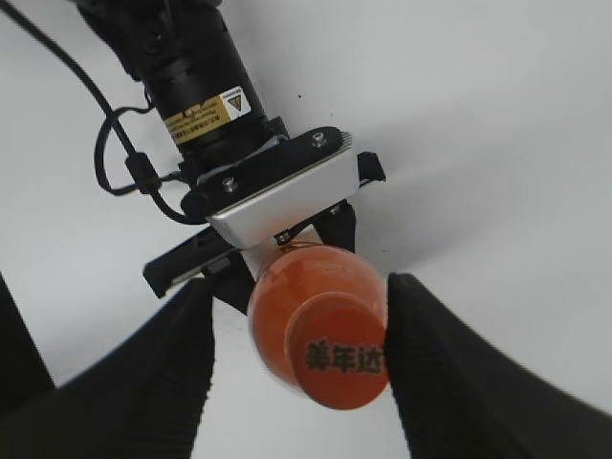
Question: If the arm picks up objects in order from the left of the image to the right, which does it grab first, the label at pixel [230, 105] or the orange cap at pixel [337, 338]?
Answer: the label

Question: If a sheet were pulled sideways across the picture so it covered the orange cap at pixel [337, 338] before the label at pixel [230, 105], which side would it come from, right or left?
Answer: right

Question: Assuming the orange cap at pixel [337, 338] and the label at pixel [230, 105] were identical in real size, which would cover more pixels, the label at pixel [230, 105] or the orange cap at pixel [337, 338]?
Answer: the orange cap

